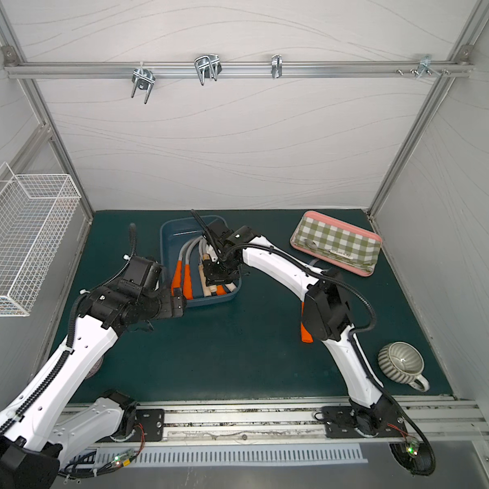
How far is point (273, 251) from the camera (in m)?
0.650
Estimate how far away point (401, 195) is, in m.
1.112
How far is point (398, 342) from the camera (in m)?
0.814
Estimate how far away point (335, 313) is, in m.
0.597
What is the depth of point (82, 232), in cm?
122.7
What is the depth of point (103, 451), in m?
0.717
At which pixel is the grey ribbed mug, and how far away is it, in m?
(402, 361), 0.849 m
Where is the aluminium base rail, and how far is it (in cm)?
(339, 420), 74.9 cm
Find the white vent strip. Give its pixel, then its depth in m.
(177, 456), 0.711 m
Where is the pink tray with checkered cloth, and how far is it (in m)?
(338, 242), 1.135 m
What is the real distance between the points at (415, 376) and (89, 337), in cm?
79.4
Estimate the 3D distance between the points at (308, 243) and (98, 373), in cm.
80.1
